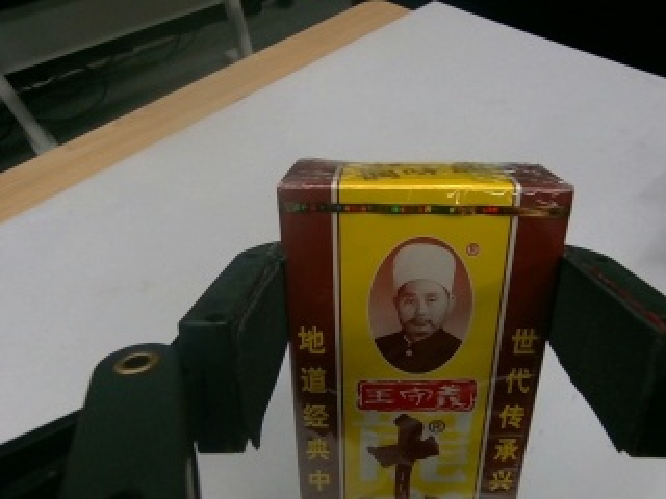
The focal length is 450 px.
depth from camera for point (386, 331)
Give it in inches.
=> It's roughly 3.7 inches from the lens.
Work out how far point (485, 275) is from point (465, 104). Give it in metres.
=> Estimated: 0.309 metres.
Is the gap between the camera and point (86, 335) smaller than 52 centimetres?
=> yes
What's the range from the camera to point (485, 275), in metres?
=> It's about 0.087 metres away.
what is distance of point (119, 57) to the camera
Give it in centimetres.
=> Close to 174.5 centimetres.
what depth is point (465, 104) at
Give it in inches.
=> Its depth is about 14.1 inches.
